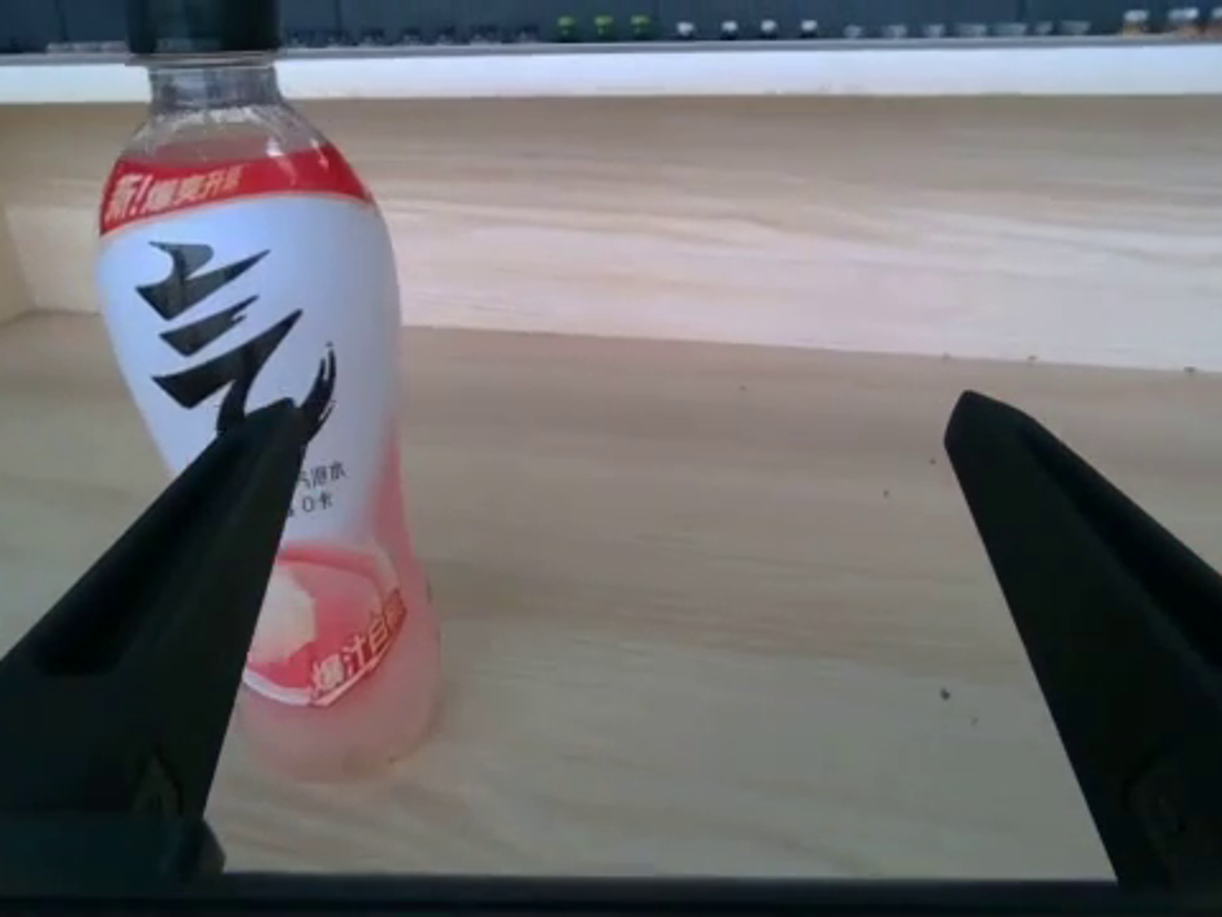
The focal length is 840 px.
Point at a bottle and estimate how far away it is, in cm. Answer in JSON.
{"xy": [248, 276], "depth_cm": 16.2}
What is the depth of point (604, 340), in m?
0.540
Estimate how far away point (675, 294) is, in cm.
52.0
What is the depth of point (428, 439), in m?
0.434
